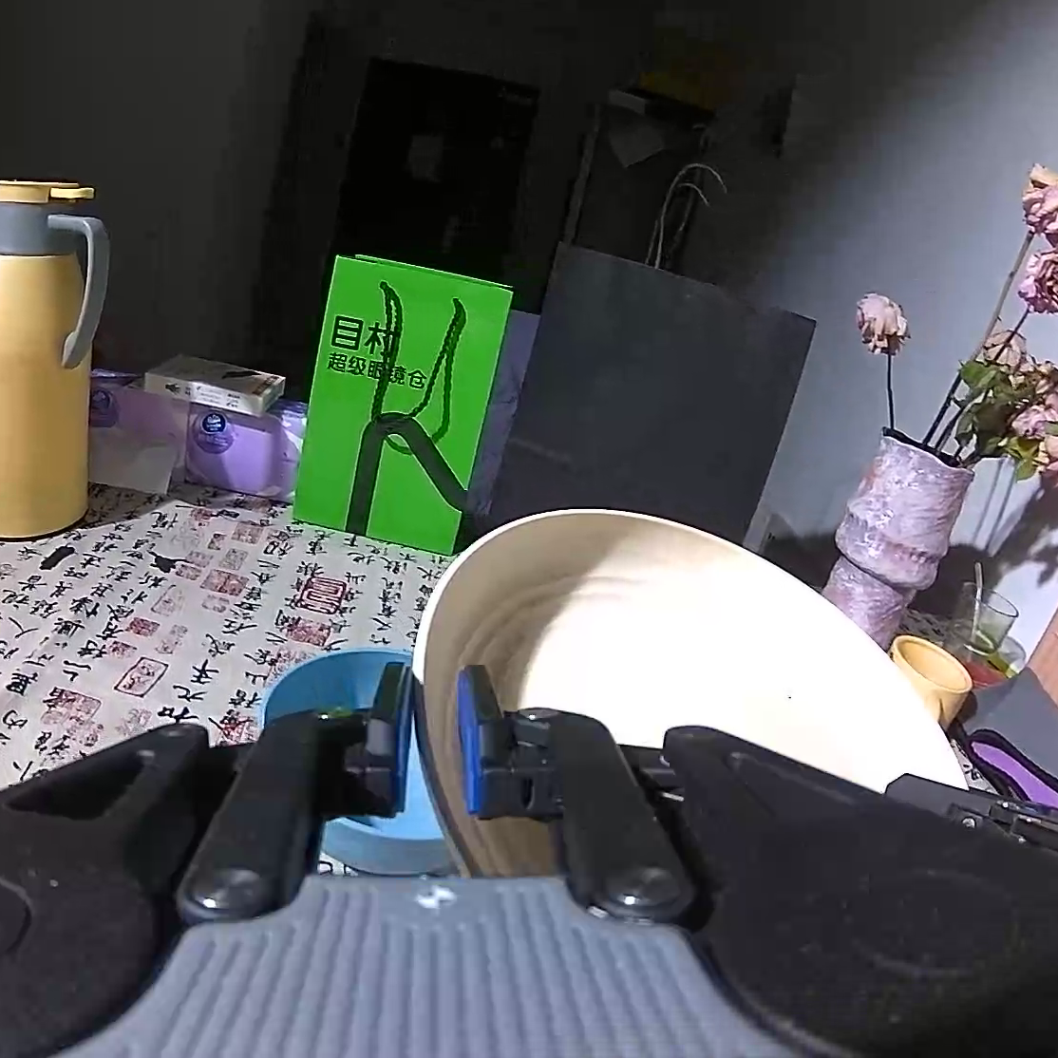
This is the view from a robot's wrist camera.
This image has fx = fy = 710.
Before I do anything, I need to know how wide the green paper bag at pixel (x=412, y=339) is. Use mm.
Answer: 171
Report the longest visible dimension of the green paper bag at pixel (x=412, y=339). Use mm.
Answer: 275
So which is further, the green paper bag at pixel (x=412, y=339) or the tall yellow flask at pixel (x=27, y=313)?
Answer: green paper bag
